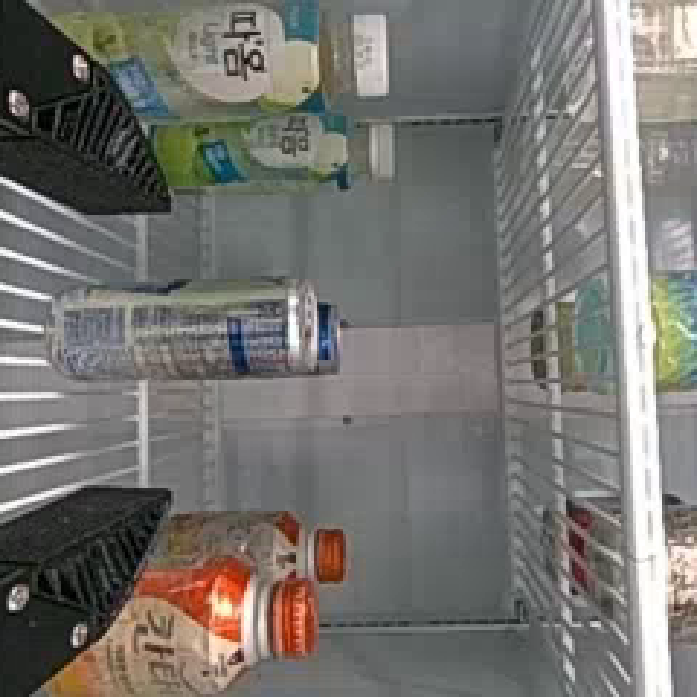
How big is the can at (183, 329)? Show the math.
True size ≈ 13.6 cm
Edge pixels: (50, 329), (318, 329)
Size in pixels = 318 − 50 = 268 px
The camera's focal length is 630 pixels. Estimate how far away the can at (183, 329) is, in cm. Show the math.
Depth = focal length × true size ÷ size in pixels = 630 × 13.6 ÷ 268 = 32.0 cm
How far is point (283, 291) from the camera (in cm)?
32.8
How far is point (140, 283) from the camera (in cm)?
33.6
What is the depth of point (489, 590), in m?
0.59
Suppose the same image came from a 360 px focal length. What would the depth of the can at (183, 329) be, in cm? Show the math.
Depth = focal length × true size ÷ size in pixels = 360 × 13.6 ÷ 268 = 18.3 cm
